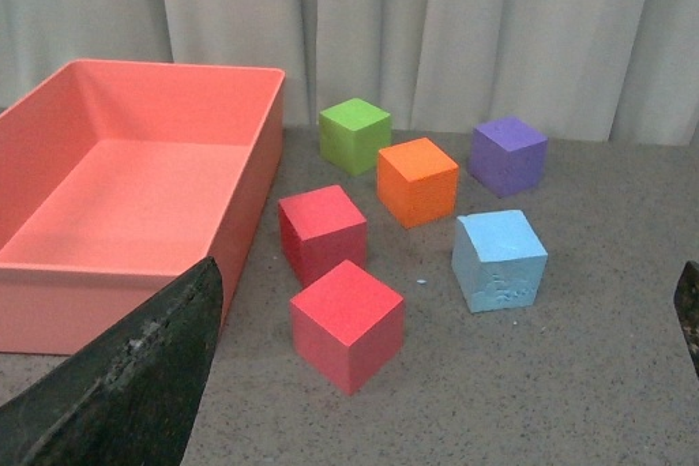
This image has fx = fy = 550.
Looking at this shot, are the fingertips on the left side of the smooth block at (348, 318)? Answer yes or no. no
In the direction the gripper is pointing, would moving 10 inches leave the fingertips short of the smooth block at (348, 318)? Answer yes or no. no
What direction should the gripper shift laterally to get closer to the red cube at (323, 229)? left
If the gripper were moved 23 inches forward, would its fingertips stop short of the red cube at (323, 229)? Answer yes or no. no
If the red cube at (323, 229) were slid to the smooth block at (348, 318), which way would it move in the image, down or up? down
